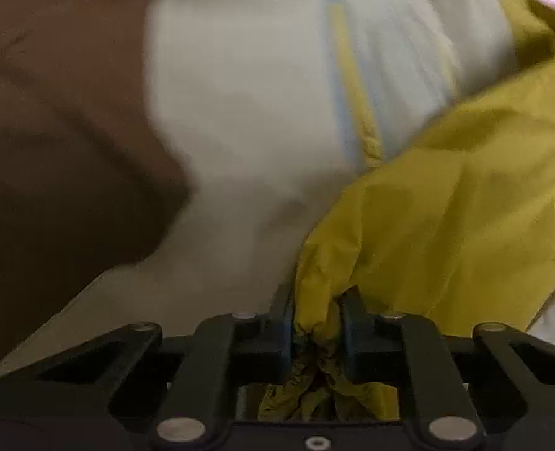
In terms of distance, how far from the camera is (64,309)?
168 millimetres

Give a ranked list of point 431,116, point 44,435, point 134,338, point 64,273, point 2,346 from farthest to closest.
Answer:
1. point 431,116
2. point 64,273
3. point 2,346
4. point 134,338
5. point 44,435

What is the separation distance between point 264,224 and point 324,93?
100 millimetres

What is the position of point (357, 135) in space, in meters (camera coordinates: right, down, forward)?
(0.046, -0.052, 0.268)

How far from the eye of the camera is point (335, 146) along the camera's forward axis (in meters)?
0.258

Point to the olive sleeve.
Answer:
(467, 203)

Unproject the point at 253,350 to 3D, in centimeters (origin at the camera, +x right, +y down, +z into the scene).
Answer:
(-0.5, 2.7, 9.8)

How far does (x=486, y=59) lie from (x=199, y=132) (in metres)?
0.285

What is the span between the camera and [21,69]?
178mm

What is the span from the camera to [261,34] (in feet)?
0.856

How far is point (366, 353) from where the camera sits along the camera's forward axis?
10.0cm

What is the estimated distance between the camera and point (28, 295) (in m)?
0.161

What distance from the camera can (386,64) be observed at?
30.9 cm

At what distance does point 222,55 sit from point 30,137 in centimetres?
11.3

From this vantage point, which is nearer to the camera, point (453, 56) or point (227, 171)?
point (227, 171)

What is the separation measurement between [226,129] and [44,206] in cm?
10.0

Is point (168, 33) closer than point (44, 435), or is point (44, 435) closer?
point (44, 435)

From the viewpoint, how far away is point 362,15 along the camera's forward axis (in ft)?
1.067
